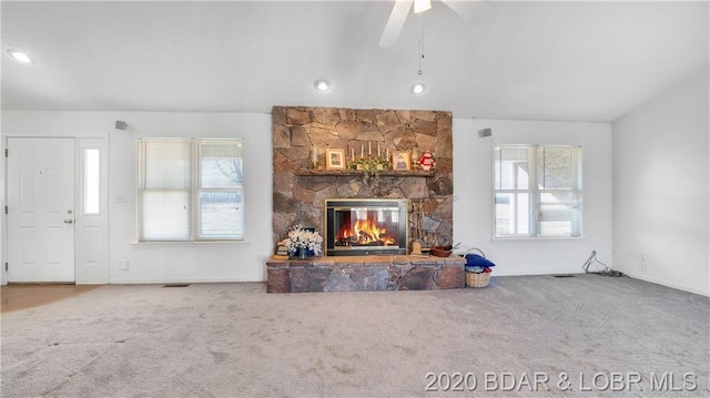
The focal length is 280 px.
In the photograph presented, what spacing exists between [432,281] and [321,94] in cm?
287

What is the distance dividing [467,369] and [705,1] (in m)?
4.11

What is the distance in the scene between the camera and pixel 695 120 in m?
3.52

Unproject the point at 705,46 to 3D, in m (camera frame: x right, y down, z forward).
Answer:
(3.86, -1.69, 3.11)

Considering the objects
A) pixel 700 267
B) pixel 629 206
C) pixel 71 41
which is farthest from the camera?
pixel 629 206

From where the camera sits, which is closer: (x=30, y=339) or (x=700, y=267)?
(x=30, y=339)

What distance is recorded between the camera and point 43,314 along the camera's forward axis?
2.89m

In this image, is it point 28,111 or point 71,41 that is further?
point 28,111

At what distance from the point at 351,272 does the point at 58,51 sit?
4.02 meters

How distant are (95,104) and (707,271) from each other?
26.5ft

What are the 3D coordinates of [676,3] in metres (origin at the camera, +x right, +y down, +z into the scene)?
(3.09, -1.88, 2.71)

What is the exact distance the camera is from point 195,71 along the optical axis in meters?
3.29

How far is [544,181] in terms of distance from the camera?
4523 mm

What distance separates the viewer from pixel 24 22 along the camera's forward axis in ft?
8.75

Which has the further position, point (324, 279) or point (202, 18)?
point (324, 279)

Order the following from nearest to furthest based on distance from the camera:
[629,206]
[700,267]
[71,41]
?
[71,41] < [700,267] < [629,206]

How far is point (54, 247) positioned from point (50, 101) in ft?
6.52

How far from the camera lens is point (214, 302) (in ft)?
10.6

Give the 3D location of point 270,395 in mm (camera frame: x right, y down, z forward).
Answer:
(-509, 1178, 1691)

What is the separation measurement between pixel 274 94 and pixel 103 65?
1.85 m

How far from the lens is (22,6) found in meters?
2.54

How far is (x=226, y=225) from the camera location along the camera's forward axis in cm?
412

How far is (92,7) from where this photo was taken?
8.46 feet
